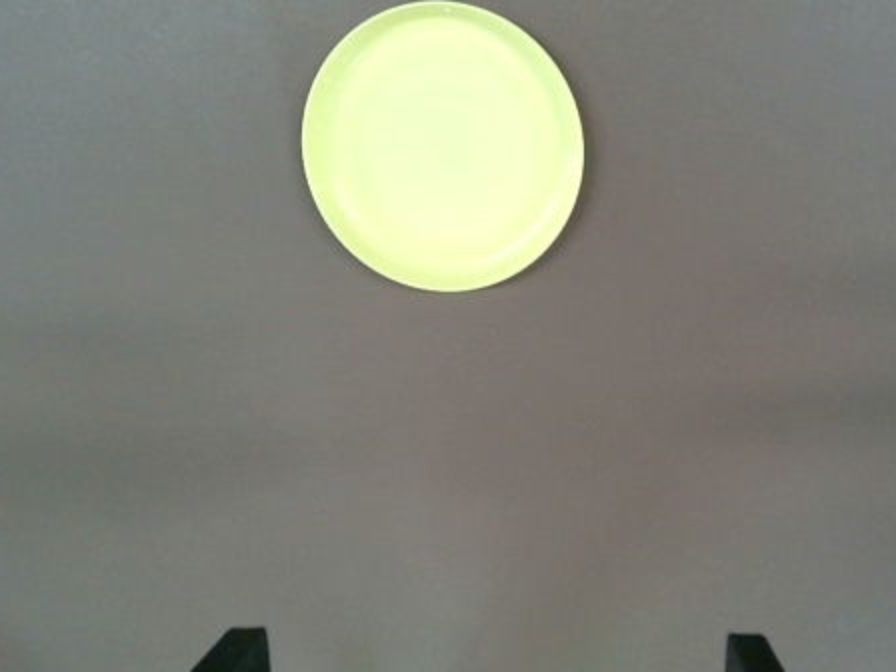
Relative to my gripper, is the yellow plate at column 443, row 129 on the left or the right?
left
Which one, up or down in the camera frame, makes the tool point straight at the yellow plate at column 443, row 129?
up
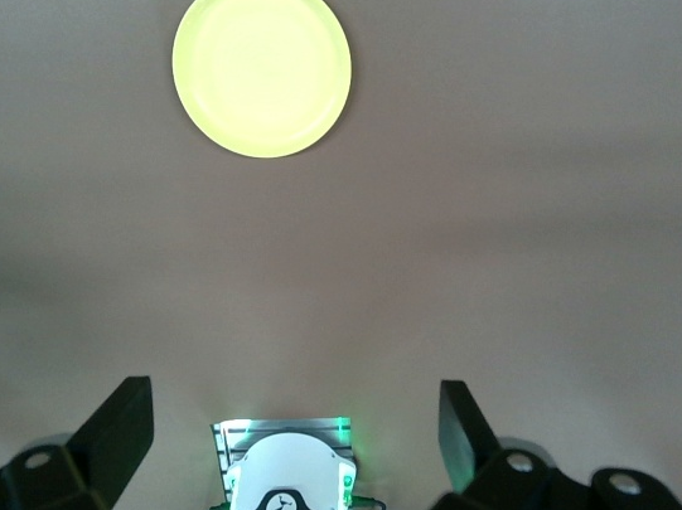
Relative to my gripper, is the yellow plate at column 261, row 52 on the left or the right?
left
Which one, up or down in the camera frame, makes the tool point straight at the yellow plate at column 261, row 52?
up
